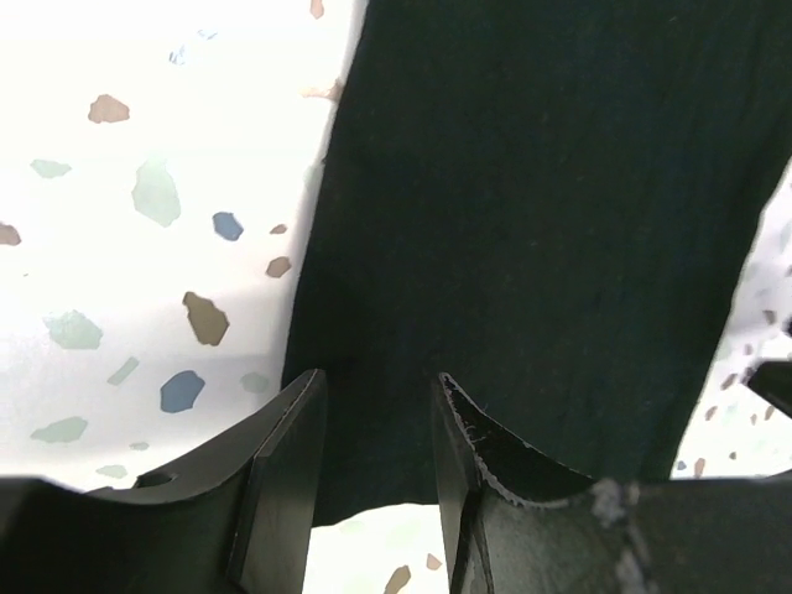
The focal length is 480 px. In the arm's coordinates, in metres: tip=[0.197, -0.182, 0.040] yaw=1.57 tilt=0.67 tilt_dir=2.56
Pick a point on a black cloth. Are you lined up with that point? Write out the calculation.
Black cloth: at (532, 222)
Going straight down, the gripper lands at: (346, 345)
Gap right in the image ≈ 0.079 m
Gap up in the image ≈ 0.041 m
Image right, in the arm's axes = (cos(yaw), sin(yaw)) = (cos(1.57), sin(1.57)) = (0.001, 1.000)
Image up, in the arm's axes = (-sin(yaw), cos(yaw)) = (-1.000, 0.001)
Move = gap right * image right + gap up * image up = 0.079 * (0.001, 1.000) + 0.041 * (-1.000, 0.001) = (-0.041, 0.079) m
Target = tip + move = (0.197, -0.182) + (-0.041, 0.079) = (0.156, -0.103) m
Length of the move = sqrt((-0.041)^2 + 0.079^2) = 0.089 m
Lined up (within 0.02 m)? 0.089 >= 0.02, so no
